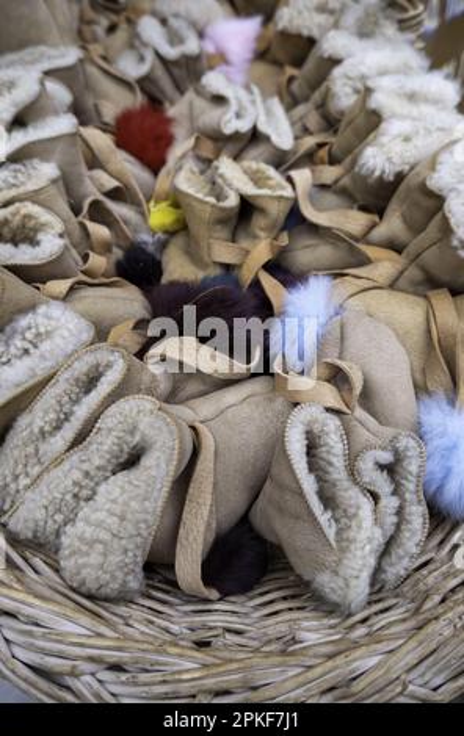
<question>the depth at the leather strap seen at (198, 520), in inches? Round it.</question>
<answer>20</answer>
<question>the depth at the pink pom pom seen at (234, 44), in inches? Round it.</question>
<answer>31</answer>
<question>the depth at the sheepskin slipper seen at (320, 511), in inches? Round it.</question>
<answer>20</answer>
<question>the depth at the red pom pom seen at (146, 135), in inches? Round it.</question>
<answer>28</answer>
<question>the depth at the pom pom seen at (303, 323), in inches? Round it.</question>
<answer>23</answer>
